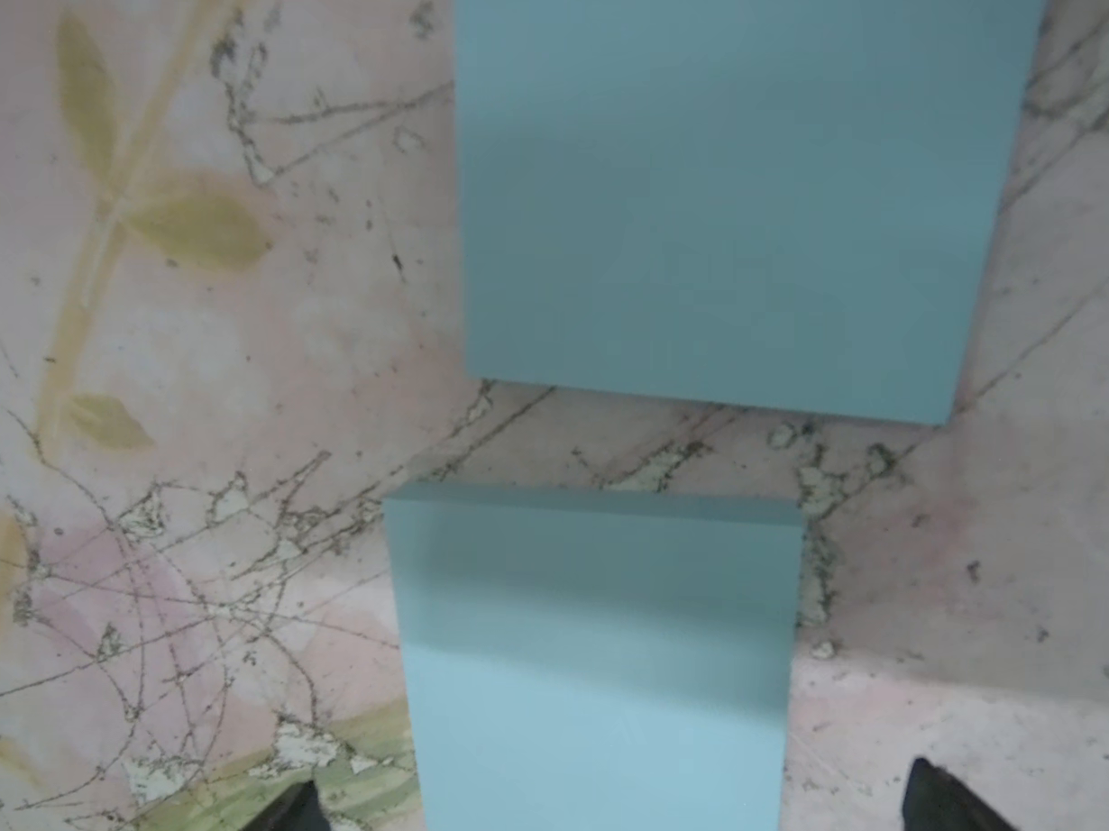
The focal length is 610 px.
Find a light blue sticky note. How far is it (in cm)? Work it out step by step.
Position in the image: (594, 615)
Edges: (405, 667), (787, 698)
Apparent size = sqrt((787 - 405)**2 + (698 - 667)**2) = 383 px
Actual size ~ 7.5 cm
Depth = focal length * actual size / apparent size = 610 * 7.5 / 383 = 11.9 cm
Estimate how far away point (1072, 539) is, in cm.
10.2
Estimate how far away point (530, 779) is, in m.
0.127
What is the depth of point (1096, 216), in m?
0.088
